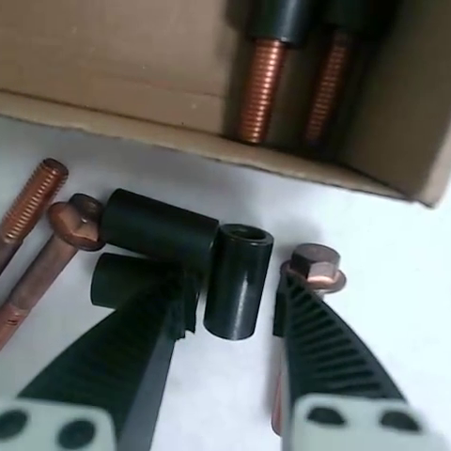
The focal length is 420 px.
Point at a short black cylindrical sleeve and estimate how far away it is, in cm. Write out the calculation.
Pixel: (239, 278)
Endpoints: (223, 338), (248, 225)
Span in pixels = √((248 − 223)² + (338 − 225)²) = 116 px
Real span ≈ 3.6 cm
Distance = focal length × real span / span in pixels = 420 × 3.6 / 116 = 13.0 cm
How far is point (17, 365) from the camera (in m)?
0.16
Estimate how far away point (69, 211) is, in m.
0.13
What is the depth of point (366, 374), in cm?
8.8
